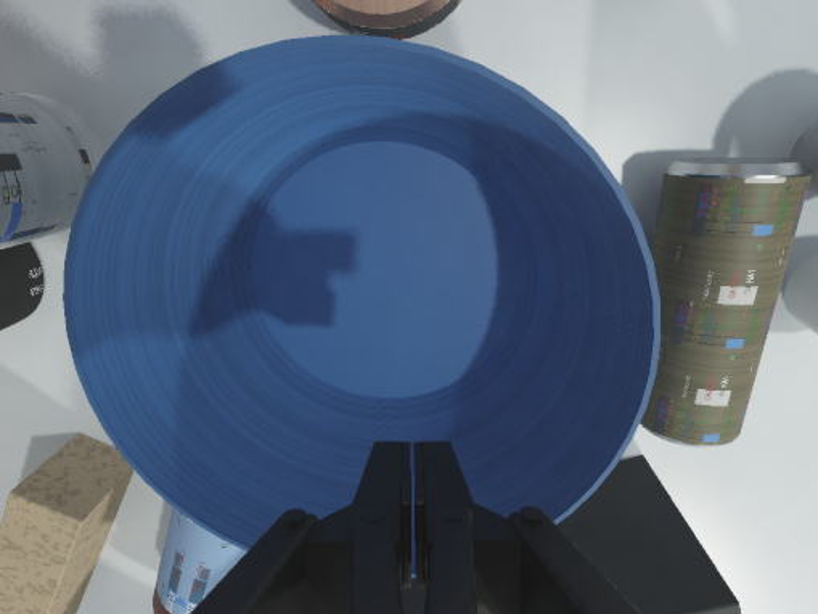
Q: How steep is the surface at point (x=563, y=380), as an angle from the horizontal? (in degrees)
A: Approximately 75 degrees
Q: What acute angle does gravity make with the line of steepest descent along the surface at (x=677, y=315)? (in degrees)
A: Approximately 38 degrees
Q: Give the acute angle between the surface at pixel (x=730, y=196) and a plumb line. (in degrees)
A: Approximately 60 degrees
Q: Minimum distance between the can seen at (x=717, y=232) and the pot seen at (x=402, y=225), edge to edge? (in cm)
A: Approximately 4 cm
